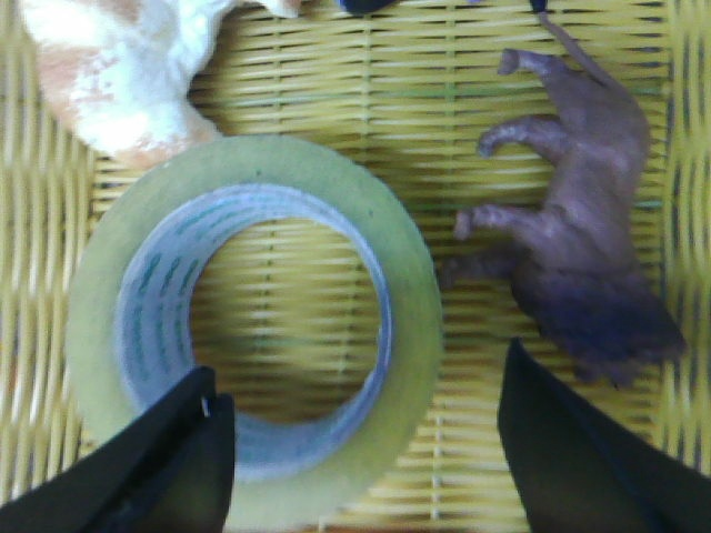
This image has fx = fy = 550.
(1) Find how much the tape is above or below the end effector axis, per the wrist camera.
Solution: 0.014 meters up
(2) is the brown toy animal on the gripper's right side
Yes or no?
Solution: yes
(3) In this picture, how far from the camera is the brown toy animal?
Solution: 0.170 meters
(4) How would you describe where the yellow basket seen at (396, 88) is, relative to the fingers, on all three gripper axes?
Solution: 0.013 meters to the right, then 0.057 meters up, then 0.119 meters forward
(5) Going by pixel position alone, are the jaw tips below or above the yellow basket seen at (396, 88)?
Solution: below
